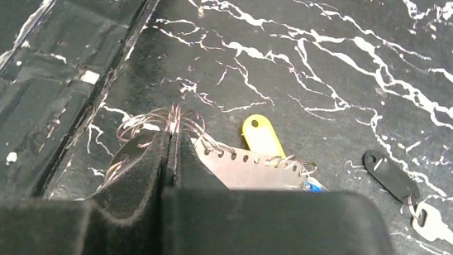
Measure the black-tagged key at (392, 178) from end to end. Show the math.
True size ~ 5.1 cm
Opposite edges: (365, 152), (417, 202)
Apparent size = sqrt((417 - 365)**2 + (202 - 152)**2) = 72 px
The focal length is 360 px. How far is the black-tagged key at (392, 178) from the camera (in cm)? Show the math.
Depth = focal length * true size / apparent size = 360 * 5.1 / 72 = 25.5 cm
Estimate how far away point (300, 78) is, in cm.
29.5
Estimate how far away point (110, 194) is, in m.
0.082
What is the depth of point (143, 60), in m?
0.272
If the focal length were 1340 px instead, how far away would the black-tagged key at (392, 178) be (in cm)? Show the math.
Depth = focal length * true size / apparent size = 1340 * 5.1 / 72 = 94.9 cm
